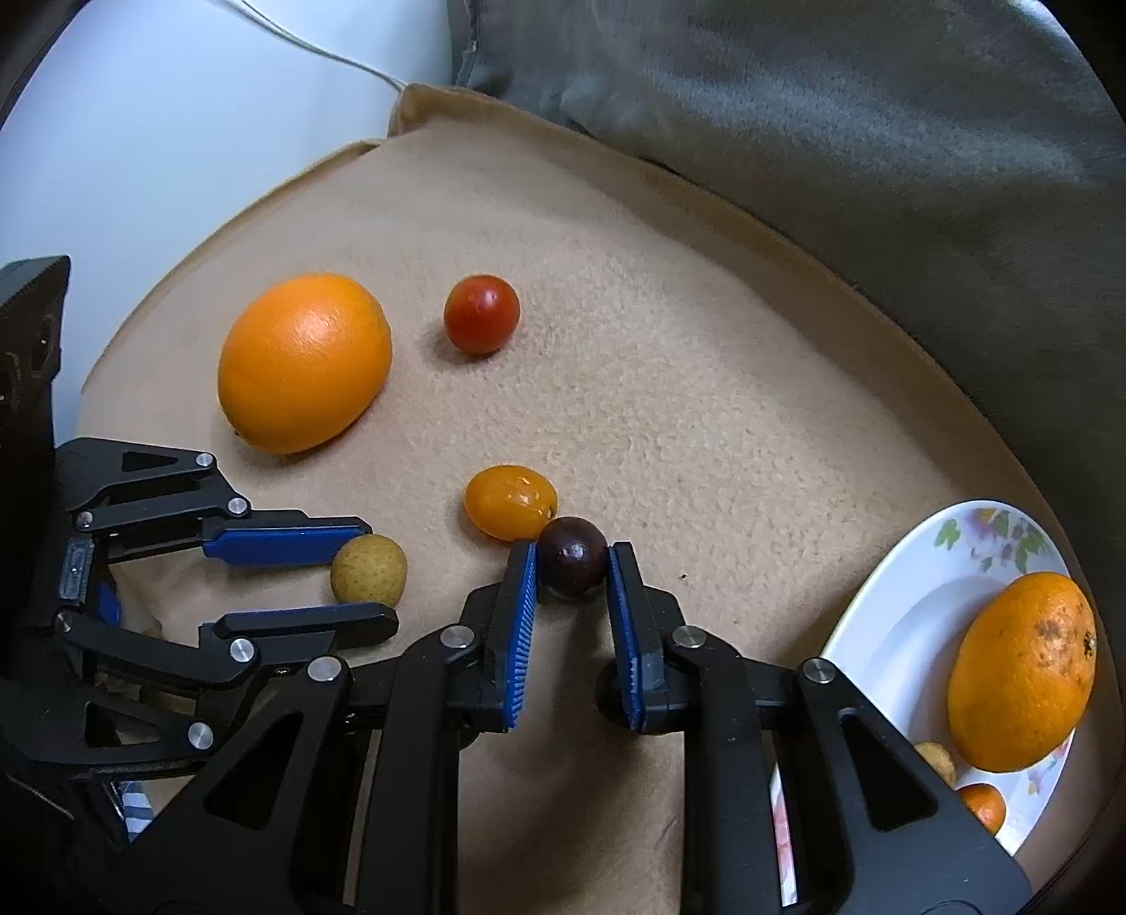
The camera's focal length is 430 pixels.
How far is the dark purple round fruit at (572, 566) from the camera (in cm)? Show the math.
Real size ≈ 2.4 cm
Edge pixels: (572, 516), (572, 599)
Size in pixels = 599 − 516 = 83 px
Depth = focal length × real size / size in pixels = 430 × 2.4 / 83 = 12.4 cm
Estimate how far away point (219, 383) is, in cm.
12.3
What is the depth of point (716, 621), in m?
0.121
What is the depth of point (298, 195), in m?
0.251
